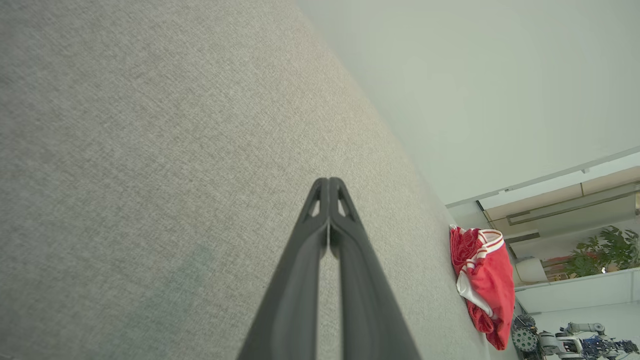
Point (477, 170) vs point (213, 230), which is nearer the lens?
point (213, 230)

Depth to point (162, 13), please.
around 6 in

Need to know the nearer one: point (121, 183) or point (178, 56).
point (121, 183)

